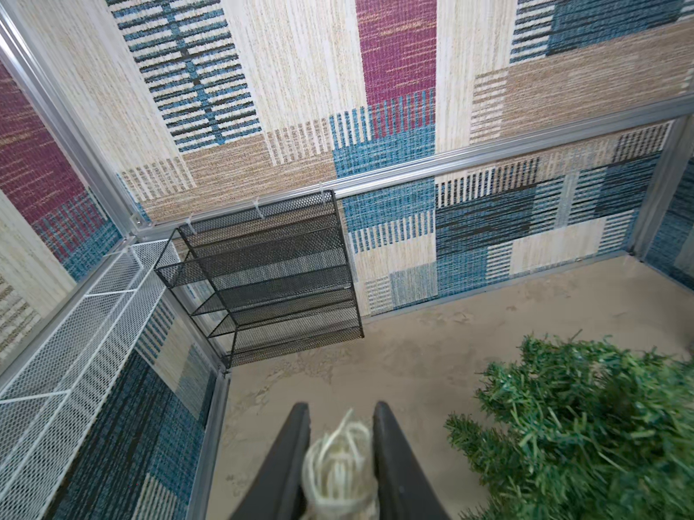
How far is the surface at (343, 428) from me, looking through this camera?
3.4 inches

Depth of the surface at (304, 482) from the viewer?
3.0 inches

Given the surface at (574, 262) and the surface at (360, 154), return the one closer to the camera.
the surface at (360, 154)

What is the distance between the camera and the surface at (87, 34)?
16.5 inches

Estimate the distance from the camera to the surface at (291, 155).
22.2 inches

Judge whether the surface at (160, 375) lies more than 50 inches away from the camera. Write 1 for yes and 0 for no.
0

